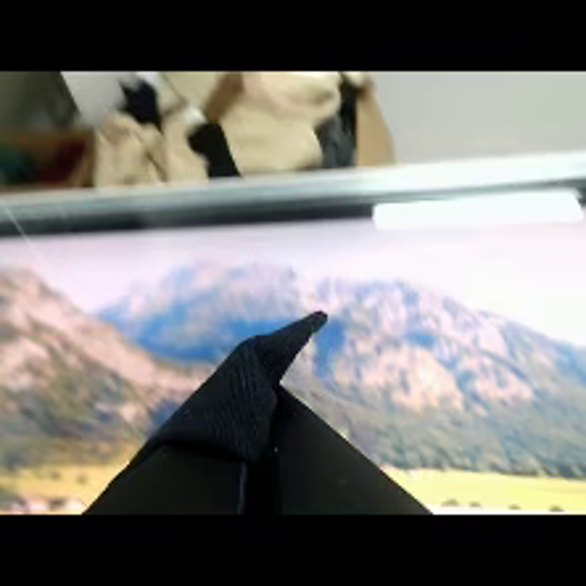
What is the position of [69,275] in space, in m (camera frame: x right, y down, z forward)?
(-0.383, -0.030, 1.021)

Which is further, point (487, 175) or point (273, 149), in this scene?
point (273, 149)

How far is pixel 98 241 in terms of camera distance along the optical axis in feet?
3.521

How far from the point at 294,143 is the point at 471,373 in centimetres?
97.1

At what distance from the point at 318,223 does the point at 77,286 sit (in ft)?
1.360

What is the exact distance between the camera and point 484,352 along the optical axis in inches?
30.63

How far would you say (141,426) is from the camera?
78.4 cm

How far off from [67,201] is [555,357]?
88.7cm

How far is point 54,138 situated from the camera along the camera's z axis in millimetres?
2204

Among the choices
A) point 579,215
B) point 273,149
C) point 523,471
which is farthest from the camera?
point 273,149

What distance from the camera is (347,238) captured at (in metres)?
0.965

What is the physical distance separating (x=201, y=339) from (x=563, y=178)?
0.605 m

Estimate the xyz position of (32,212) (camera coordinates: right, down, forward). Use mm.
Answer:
(-506, -157, 1160)

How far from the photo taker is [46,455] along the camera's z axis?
2.541 feet

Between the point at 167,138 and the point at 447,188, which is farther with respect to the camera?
the point at 167,138

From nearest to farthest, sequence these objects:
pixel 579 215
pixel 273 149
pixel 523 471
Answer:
pixel 523 471
pixel 579 215
pixel 273 149

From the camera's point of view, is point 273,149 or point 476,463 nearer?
point 476,463

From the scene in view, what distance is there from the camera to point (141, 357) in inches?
34.10

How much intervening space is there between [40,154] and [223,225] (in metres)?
1.430

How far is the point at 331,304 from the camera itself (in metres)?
0.874

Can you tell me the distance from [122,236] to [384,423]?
594 millimetres

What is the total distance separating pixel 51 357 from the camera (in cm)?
89.5

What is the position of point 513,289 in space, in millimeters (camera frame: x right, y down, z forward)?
(297, -5, 841)
